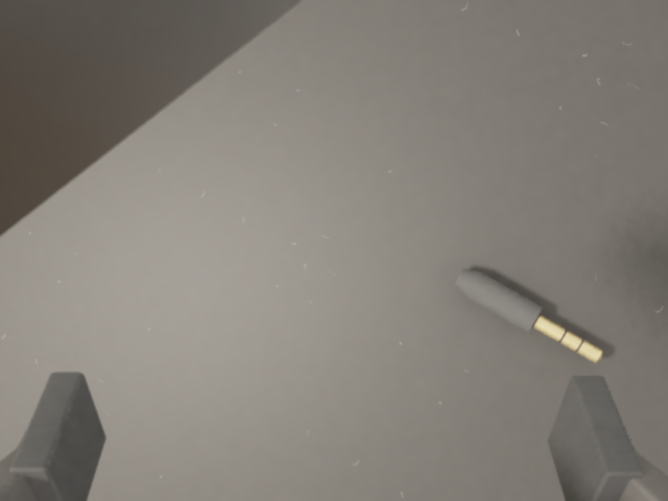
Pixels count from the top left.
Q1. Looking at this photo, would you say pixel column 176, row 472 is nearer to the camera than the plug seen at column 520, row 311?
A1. no

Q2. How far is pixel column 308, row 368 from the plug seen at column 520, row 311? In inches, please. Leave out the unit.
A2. 4.1

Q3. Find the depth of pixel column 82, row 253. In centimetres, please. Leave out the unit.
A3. 35.4

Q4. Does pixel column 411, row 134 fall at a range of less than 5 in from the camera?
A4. no

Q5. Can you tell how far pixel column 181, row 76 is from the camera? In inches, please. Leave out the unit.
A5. 40.3

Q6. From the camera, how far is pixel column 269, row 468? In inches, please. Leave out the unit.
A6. 13.0

